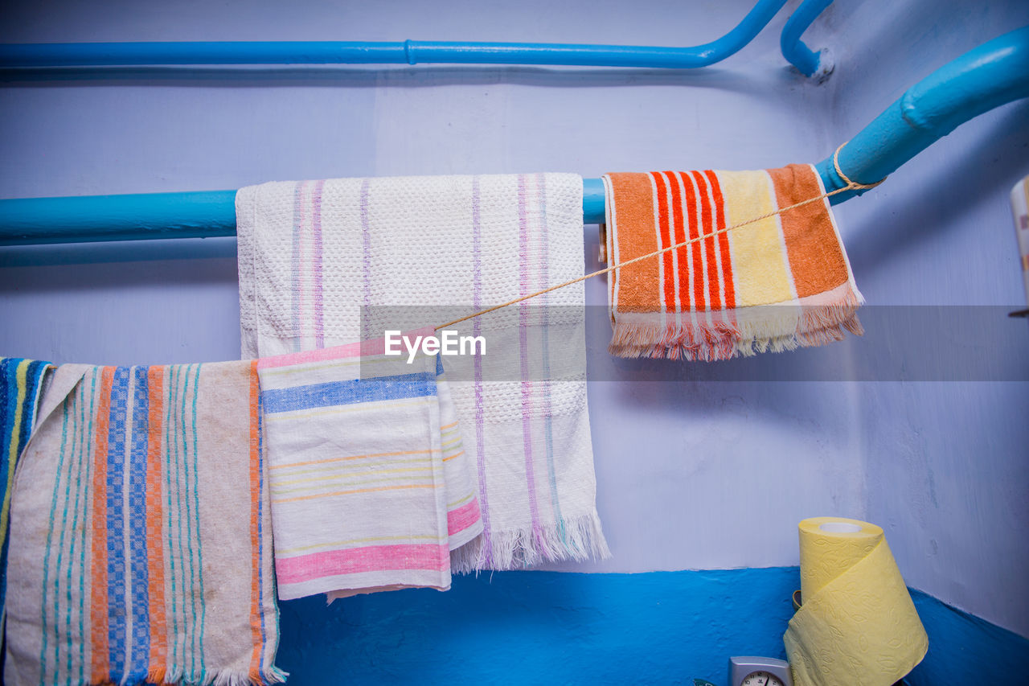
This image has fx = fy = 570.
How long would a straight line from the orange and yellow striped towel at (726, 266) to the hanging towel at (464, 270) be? about 355 millimetres
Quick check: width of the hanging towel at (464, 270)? about 499 millimetres
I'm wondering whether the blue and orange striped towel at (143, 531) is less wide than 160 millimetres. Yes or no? no
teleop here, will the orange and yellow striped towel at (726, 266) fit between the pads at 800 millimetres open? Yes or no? yes
